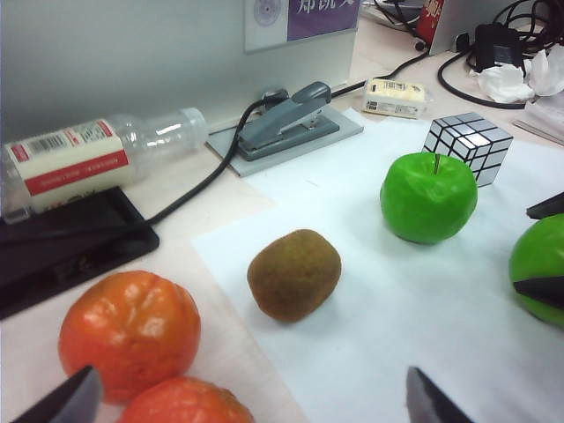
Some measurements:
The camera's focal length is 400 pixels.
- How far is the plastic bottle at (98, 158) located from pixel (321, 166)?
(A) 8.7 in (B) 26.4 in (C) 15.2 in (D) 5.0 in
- A
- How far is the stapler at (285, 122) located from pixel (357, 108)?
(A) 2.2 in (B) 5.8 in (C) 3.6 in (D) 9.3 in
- B
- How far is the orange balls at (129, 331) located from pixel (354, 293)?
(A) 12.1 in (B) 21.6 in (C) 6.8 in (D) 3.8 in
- C
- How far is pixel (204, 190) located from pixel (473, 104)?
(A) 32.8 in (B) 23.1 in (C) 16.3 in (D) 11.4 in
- C
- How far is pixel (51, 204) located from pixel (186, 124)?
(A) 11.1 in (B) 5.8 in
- B
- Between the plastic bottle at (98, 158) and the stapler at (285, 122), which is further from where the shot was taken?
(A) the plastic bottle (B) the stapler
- B
